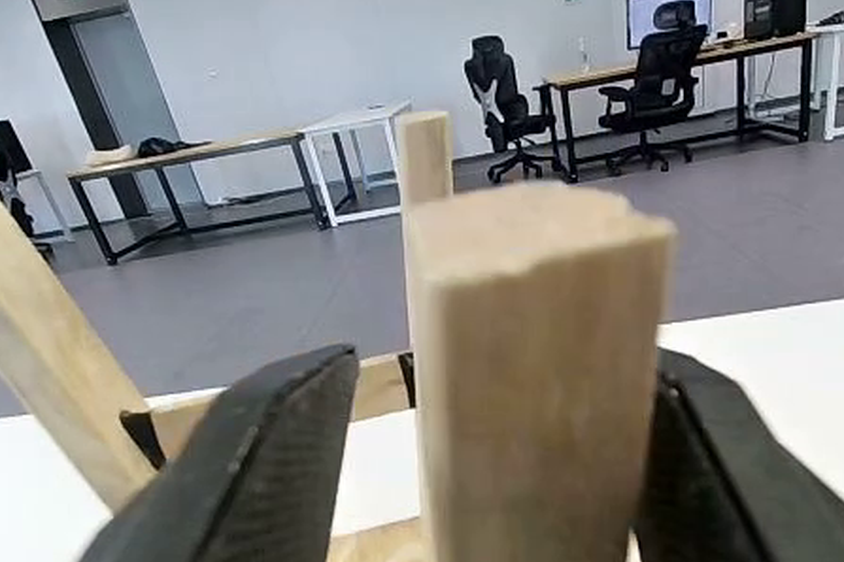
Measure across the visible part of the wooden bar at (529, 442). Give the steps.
True size ≈ 2.8 cm
Opposite edges: (422, 442), (646, 442)
Size in the image = 646 - 422 = 224 px
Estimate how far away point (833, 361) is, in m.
0.38
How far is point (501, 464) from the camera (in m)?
0.07
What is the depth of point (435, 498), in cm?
7.2
